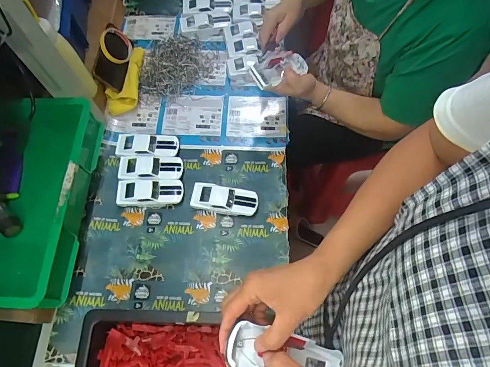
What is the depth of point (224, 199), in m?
0.664
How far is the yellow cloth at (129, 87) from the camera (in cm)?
79.4
